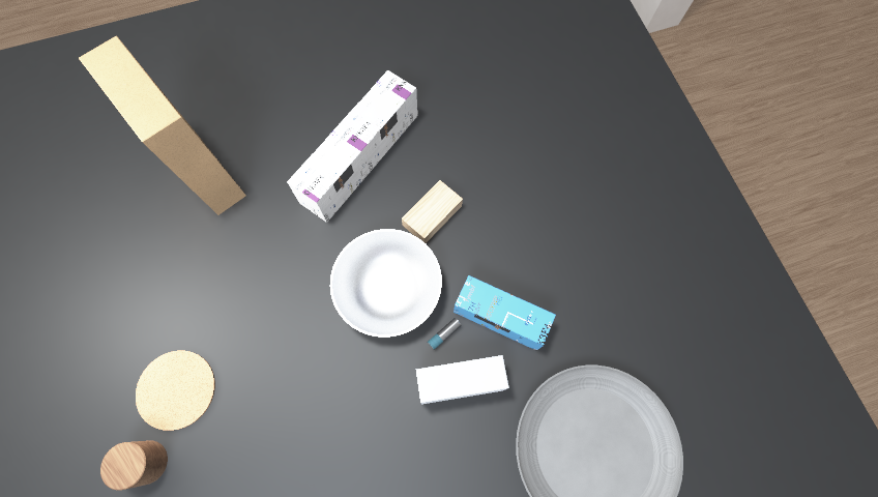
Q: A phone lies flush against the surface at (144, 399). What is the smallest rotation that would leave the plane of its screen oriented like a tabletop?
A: 0 deg
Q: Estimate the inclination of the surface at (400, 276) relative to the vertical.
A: 89 deg
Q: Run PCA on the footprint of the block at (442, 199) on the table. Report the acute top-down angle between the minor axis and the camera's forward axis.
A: 48 deg
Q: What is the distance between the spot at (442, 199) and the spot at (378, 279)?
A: 14.7 cm
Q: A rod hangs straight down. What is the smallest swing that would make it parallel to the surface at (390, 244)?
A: 39 deg
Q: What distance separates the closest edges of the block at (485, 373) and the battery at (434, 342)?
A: 2.7 cm
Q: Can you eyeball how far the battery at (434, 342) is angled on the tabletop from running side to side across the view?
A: 41 deg
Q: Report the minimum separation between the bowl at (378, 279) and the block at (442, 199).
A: 1.5 cm
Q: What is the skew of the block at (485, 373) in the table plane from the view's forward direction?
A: 79 deg
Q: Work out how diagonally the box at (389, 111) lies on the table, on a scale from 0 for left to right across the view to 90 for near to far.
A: 54 deg
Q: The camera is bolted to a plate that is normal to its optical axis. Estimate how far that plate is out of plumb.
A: 71 deg
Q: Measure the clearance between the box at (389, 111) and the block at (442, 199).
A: 9.2 cm
